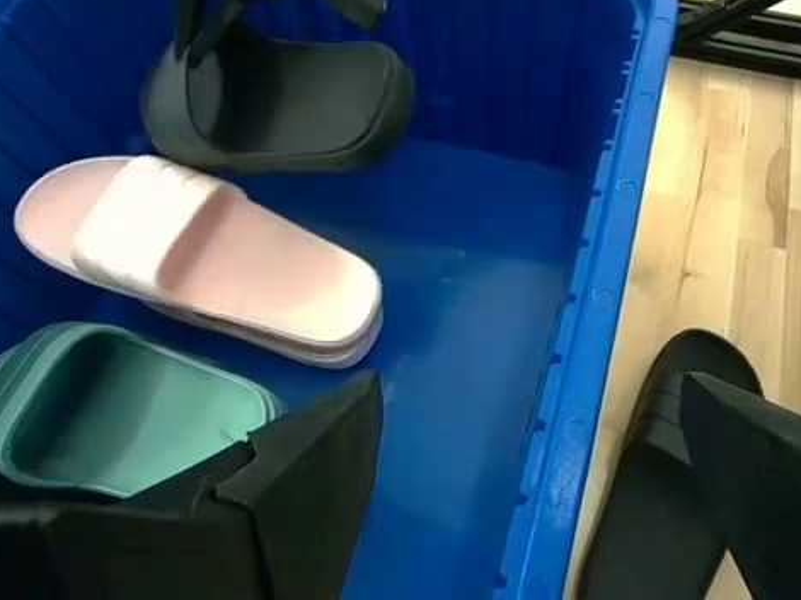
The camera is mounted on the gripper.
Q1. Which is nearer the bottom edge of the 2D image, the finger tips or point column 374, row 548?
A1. point column 374, row 548

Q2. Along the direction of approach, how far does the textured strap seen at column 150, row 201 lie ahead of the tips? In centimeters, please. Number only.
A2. 27.7

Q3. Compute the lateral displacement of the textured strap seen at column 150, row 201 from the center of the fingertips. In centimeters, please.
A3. left by 23.9

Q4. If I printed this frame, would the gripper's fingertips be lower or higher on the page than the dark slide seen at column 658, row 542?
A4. higher

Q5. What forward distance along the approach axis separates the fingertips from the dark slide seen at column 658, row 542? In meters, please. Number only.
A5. 0.193

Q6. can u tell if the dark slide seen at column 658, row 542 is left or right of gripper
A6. right

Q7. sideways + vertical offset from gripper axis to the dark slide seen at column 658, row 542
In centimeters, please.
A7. right by 10.6; down by 22.3

